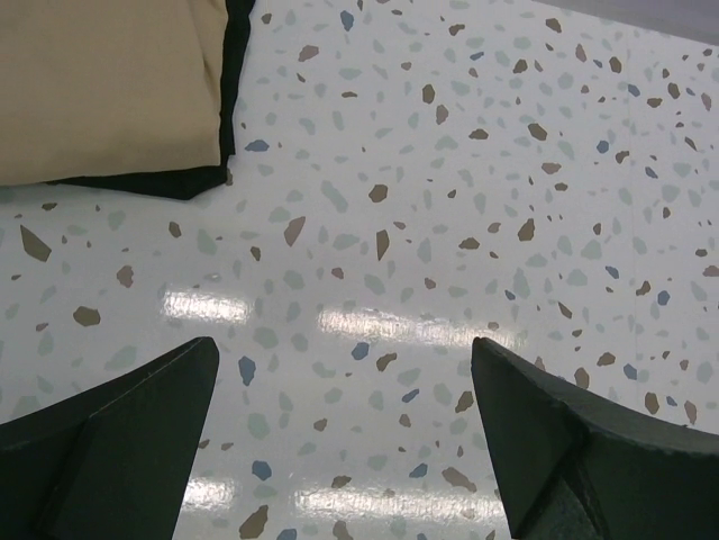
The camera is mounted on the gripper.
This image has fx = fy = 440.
Depth estimate for point <551, 173>, please. Give it in centimetres. No need to be exact. Tell me briefly.
41cm, roughly.

camera to point <179, 290> distance pls
Give it in centimetres. No need to be exact. Tell me briefly.
Around 34cm.

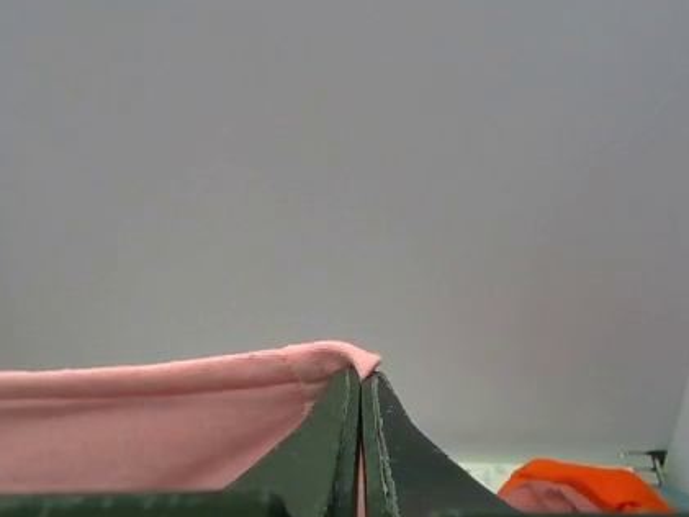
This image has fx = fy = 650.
Depth estimate for point <189, 61>, please. Give it in centimetres. No need to be exact. Tell me briefly.
70cm, roughly.

camera to point <645, 295> distance pls
Give it in centimetres. No need to be exact. Tell me briefly.
Around 76cm.

